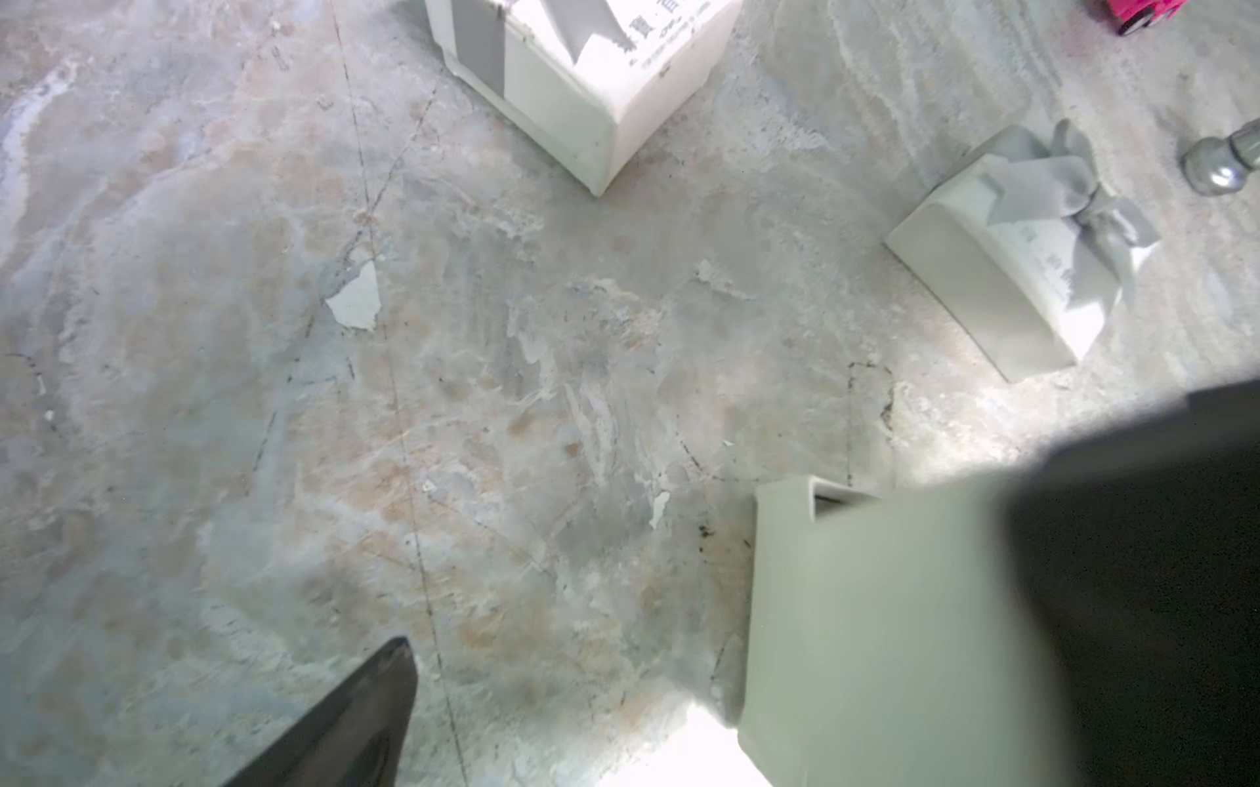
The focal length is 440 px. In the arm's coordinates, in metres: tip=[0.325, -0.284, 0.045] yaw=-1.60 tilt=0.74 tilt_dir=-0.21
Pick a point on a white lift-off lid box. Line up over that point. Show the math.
White lift-off lid box: pixel (588, 94)
Where the gripper would land: (602, 616)
Gap right in the image ≈ -0.009 m
Gap up in the image ≈ 0.139 m
Image right, in the arm's axes = (cos(yaw), sin(yaw)) = (cos(-1.60), sin(-1.60)) = (-0.029, -1.000)
Image up, in the arm's axes = (-sin(yaw), cos(yaw)) = (1.000, -0.029)
Move = gap right × image right + gap up × image up = -0.009 × (-0.029, -1.000) + 0.139 × (1.000, -0.029) = (0.139, 0.005) m
New position = tip + move = (0.325, -0.284) + (0.139, 0.005) = (0.464, -0.279) m
Length of the move = √(0.139² + 0.005²) = 0.139 m
Lined up to begin with (within 0.02 m)? 0.139 ≥ 0.02, so no
